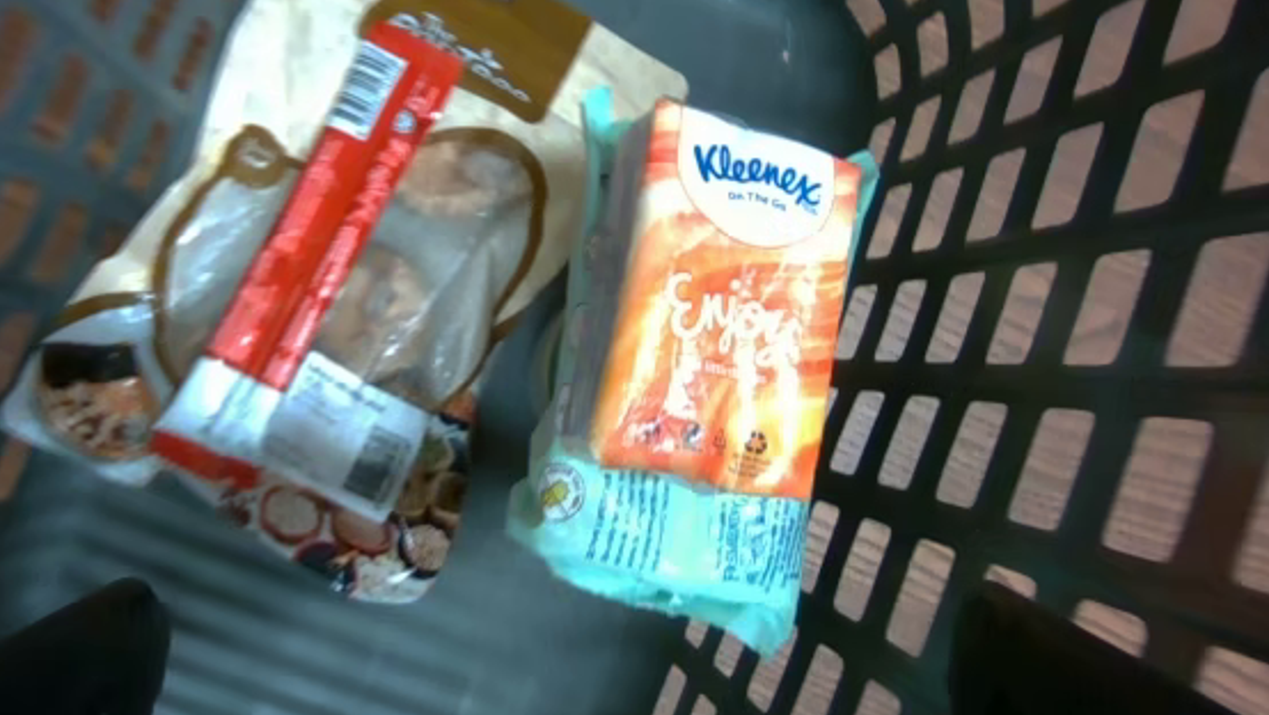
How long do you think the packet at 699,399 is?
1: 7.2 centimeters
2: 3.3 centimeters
1
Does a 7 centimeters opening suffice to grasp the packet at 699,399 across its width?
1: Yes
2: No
1
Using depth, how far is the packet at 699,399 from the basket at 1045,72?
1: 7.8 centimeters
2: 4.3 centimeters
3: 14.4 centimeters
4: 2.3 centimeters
3
